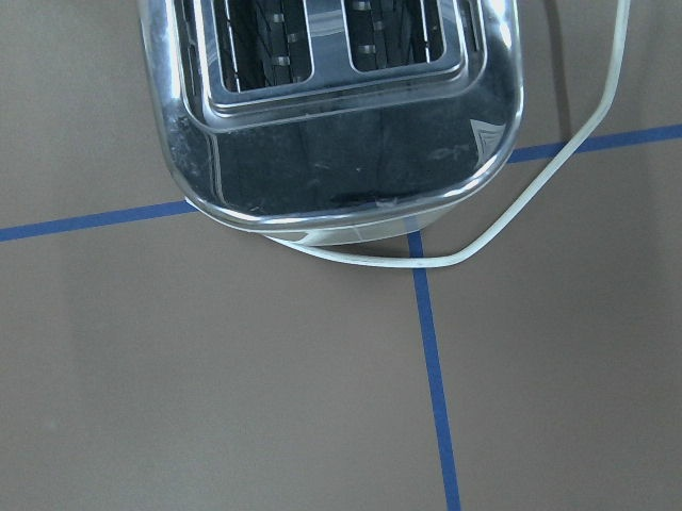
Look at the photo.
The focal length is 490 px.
Where in the image can you see a chrome toaster? Not visible? Then just say 'none'.
(331, 105)
